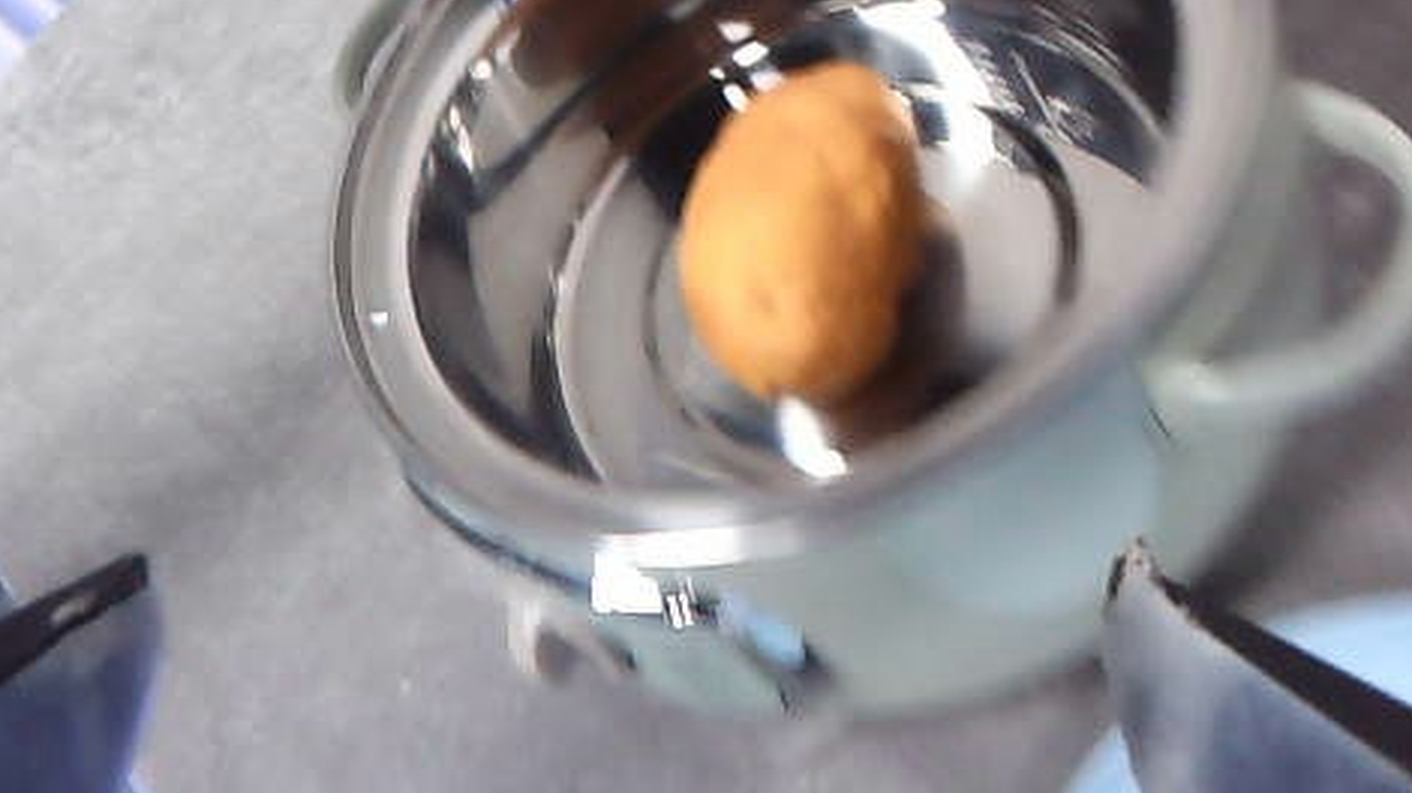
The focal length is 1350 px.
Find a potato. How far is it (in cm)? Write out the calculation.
Position in the image: (803, 229)
Endpoints: (746, 390), (867, 66)
Apparent span = sqrt((867 - 746)**2 + (390 - 66)**2) = 346 px
Physical span ~ 9.3 cm
Distance = focal length * physical span / apparent span = 1350 * 9.3 / 346 = 36.3 cm
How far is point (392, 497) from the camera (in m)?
0.491
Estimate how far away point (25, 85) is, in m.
0.732
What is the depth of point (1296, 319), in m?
0.273
